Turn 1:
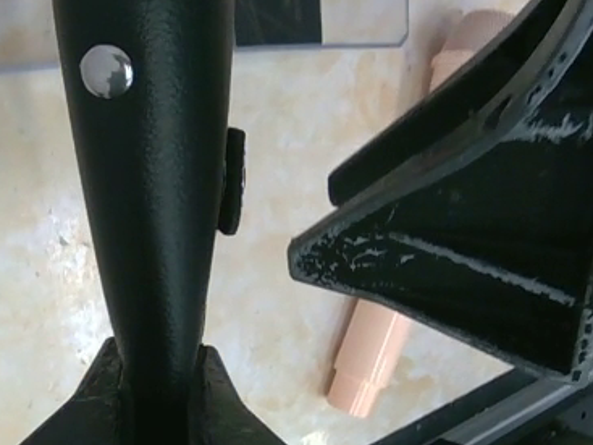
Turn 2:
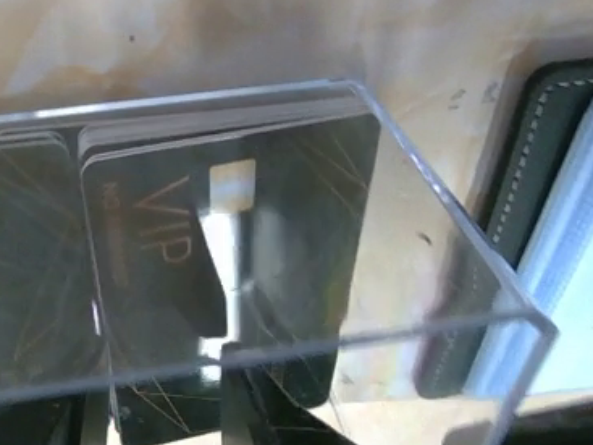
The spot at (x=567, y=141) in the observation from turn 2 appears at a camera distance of 15.3 centimeters.
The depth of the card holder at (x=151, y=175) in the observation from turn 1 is 9.1 centimeters.
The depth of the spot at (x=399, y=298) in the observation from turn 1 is 19.4 centimeters.
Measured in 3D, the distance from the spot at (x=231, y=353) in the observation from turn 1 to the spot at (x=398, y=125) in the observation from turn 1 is 18.8 centimeters.
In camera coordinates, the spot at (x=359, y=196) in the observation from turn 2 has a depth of 13.5 centimeters.
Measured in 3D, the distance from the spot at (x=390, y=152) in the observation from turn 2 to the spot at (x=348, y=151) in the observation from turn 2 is 0.8 centimeters.
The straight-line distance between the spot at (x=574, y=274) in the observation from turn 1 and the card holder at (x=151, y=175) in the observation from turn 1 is 11.1 centimeters.
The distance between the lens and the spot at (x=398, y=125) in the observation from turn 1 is 21.6 centimeters.
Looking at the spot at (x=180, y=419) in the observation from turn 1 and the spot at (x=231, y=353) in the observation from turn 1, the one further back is the spot at (x=231, y=353) in the observation from turn 1.
